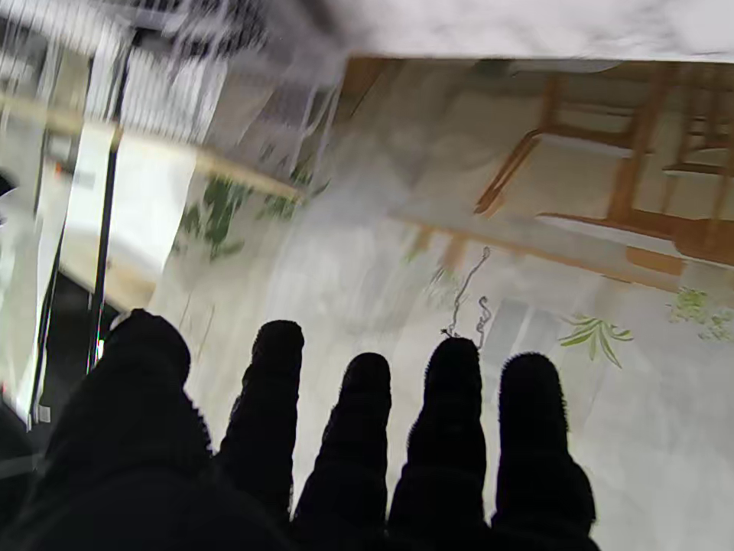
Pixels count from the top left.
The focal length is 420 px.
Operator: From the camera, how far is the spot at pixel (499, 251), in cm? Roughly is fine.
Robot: 63 cm.
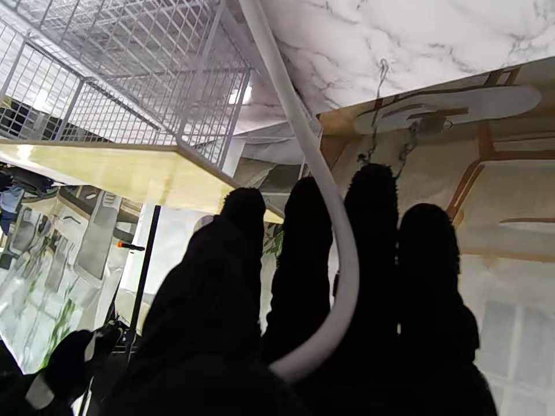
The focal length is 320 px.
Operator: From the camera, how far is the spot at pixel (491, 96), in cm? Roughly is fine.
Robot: 65 cm.
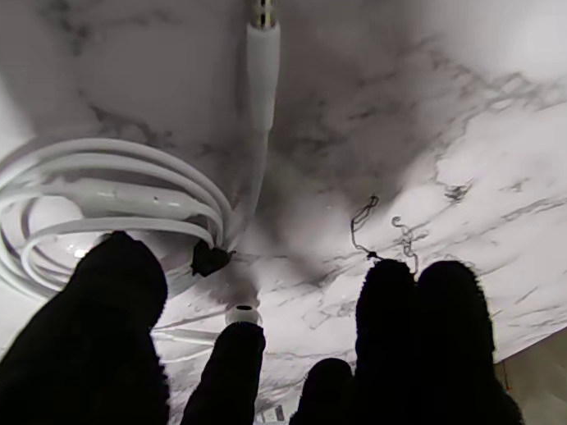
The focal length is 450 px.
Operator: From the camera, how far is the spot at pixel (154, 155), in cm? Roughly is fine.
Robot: 10 cm.
